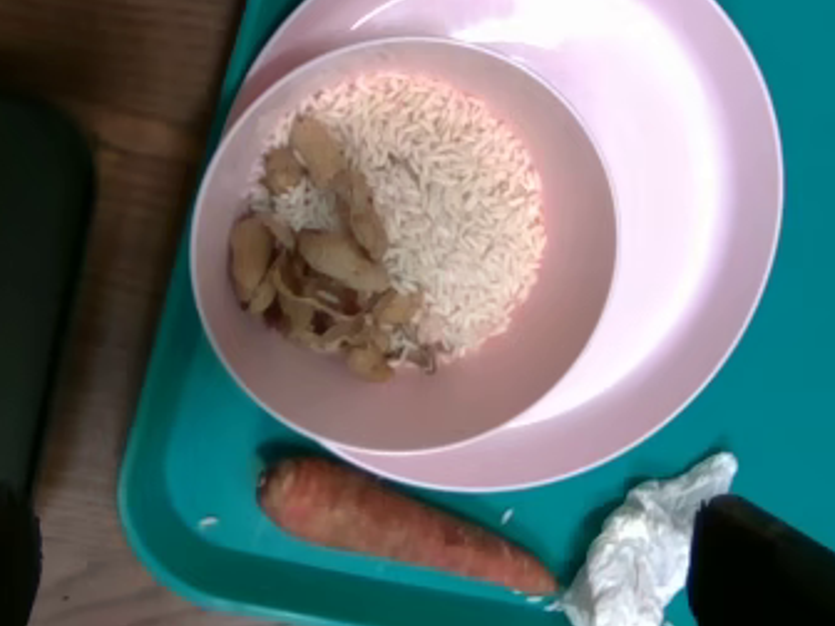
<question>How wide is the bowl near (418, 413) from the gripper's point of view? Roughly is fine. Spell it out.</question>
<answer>One hundred twenty-one millimetres.</answer>
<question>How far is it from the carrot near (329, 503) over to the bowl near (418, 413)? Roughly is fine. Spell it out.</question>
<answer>Forty-six millimetres.</answer>
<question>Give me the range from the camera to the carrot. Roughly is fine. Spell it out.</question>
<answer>Two hundred sixty-six millimetres.</answer>
